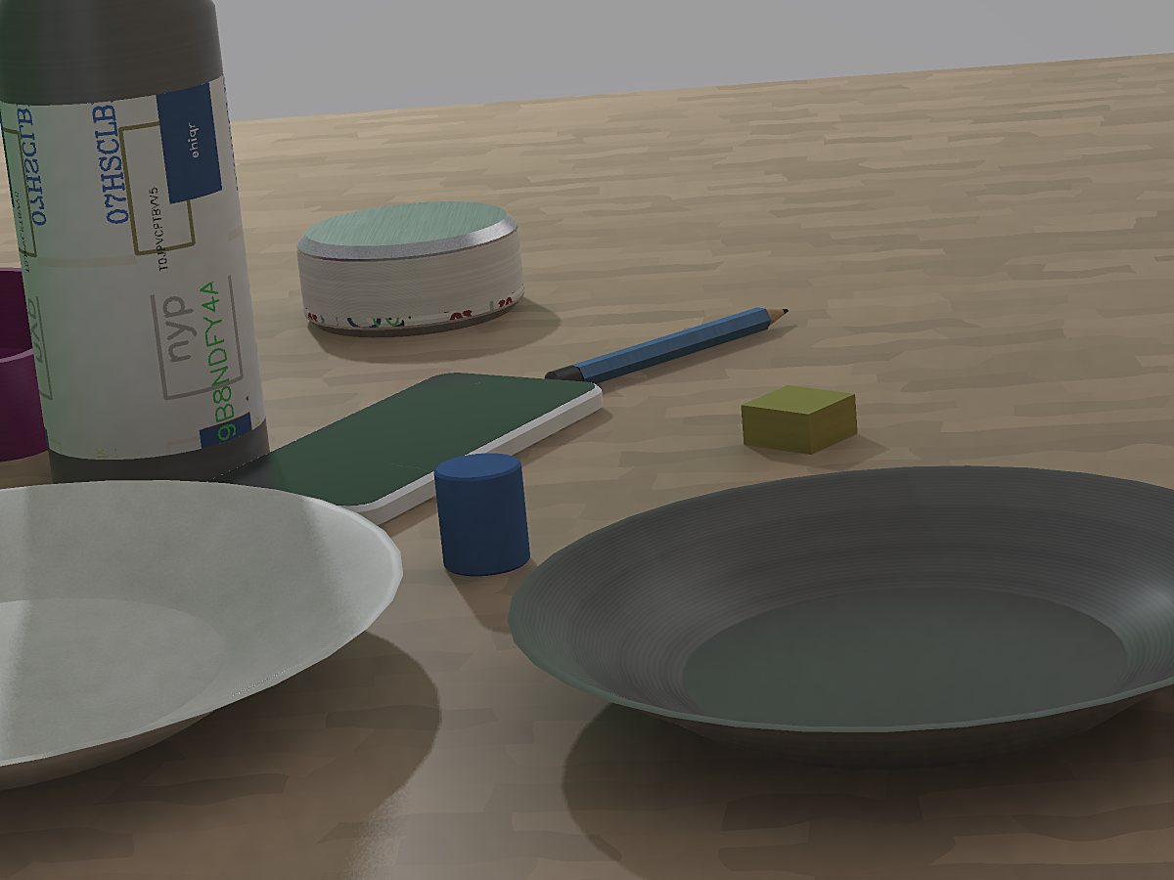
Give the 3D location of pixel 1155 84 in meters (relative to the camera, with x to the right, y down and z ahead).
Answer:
(0.286, -0.179, 1.442)

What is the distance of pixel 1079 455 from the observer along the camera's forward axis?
2.787 feet

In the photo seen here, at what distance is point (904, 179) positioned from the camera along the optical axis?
4.155 feet

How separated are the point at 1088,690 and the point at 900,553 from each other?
0.10 m

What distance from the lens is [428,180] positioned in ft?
4.47

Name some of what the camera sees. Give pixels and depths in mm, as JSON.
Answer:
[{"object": "phone", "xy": [416, 437], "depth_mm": 900}, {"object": "can", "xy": [410, 269], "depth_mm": 1054}]

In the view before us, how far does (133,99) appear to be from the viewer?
851 mm

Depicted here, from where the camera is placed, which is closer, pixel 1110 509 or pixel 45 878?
pixel 45 878

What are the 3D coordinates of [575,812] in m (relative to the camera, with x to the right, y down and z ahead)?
(-0.002, 0.082, 0.628)

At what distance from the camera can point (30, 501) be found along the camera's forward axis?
2.706 ft

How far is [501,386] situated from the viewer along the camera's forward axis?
3.121ft

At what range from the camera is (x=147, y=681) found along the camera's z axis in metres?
0.72

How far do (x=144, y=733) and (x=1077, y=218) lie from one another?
2.031 feet

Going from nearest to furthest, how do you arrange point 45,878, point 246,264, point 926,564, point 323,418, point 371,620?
point 45,878 < point 371,620 < point 926,564 < point 246,264 < point 323,418

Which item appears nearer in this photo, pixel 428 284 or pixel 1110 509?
pixel 1110 509

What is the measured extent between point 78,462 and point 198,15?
0.14 m

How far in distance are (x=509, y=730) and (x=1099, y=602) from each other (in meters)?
0.15

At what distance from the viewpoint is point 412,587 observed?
2.578ft
